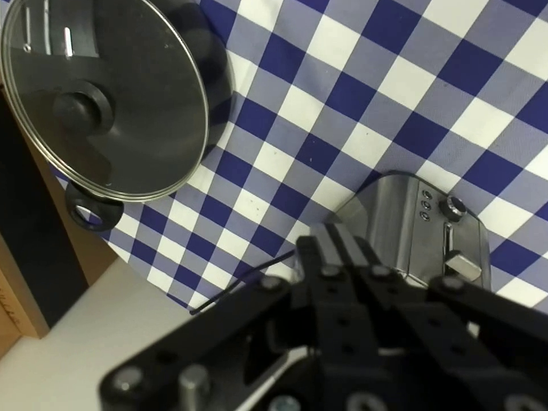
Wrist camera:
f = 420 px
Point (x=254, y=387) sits 11 cm from the camera.
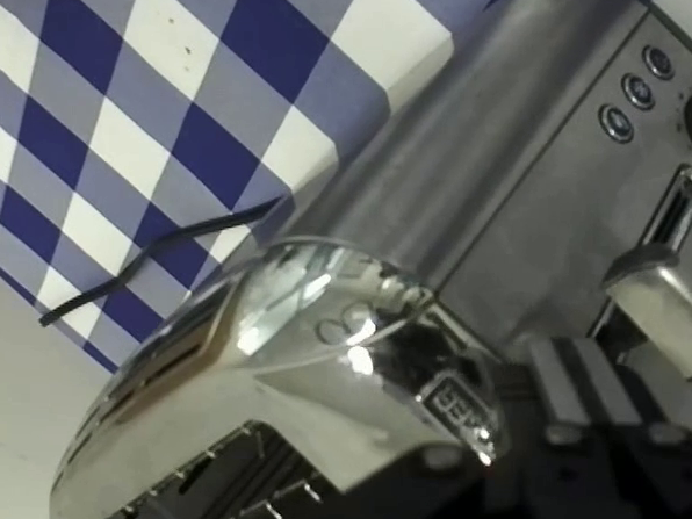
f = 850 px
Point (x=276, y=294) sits 20 cm from the camera.
